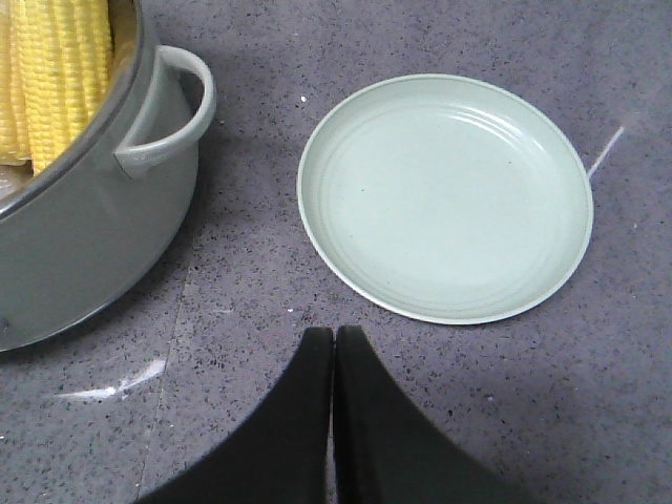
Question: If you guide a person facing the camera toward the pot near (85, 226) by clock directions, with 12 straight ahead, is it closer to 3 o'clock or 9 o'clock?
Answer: 3 o'clock

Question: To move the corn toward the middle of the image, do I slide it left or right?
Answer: right

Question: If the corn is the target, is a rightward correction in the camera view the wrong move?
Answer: yes

